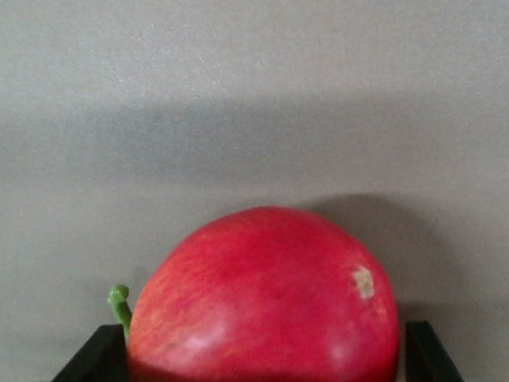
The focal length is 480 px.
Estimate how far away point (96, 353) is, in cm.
13.1
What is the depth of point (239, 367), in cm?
11.1
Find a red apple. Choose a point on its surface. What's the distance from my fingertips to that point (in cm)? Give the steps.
Where the fingertips would meet: pixel (267, 334), depth ≈ 16.4 cm
Red apple: pixel (264, 332), depth ≈ 11.2 cm
Forward = object depth - fingertip depth = 11.2 - 16.4 = -5.2 cm
Right of the fingertips ≈ 0.3 cm
Down from the fingertips ≈ -1.9 cm
Straight-line distance = √(forward² + right² + down²) = √((-5.2)² + 0.3² + (-1.9)²) = 5.5 cm
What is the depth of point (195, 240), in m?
0.132
